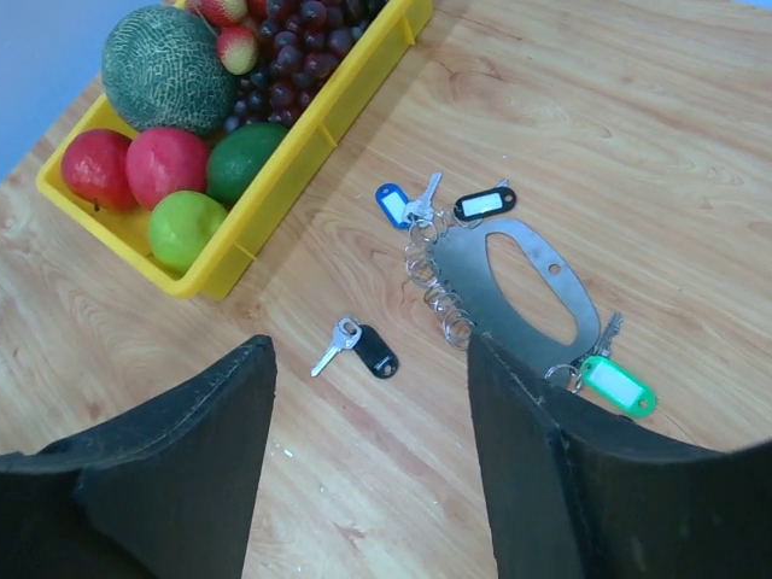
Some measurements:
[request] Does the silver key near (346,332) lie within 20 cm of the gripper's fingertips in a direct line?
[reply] no
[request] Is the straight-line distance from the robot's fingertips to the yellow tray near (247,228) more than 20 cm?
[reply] yes
